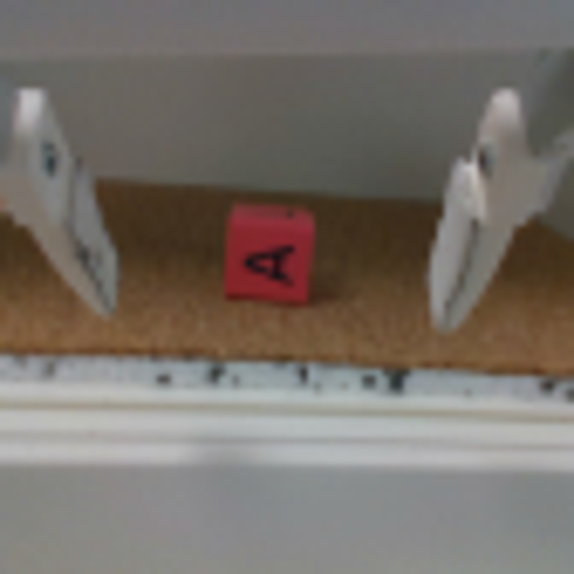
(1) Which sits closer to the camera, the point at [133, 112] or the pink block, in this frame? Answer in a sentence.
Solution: Pretty sure it's the pink block.
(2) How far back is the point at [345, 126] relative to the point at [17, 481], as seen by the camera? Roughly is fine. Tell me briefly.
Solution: About 368 mm further away.
